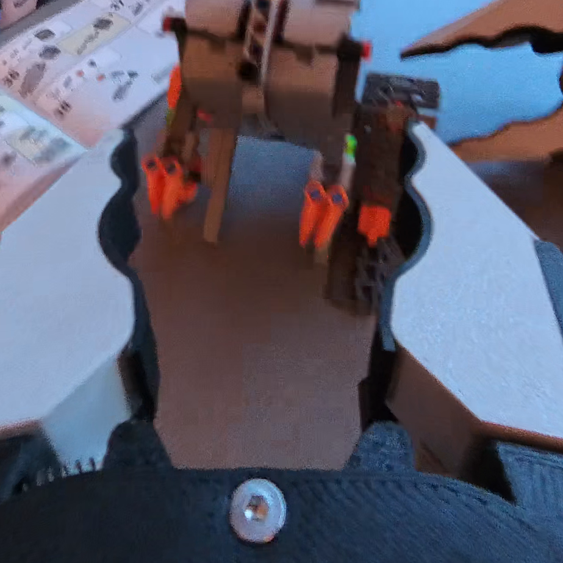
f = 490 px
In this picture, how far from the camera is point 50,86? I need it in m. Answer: 0.315
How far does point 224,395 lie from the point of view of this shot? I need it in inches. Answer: 10.3
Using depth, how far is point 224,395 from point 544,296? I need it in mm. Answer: 199
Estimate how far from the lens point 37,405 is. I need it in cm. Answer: 6.9
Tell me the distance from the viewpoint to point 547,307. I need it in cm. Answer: 8.0
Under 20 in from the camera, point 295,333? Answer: Yes
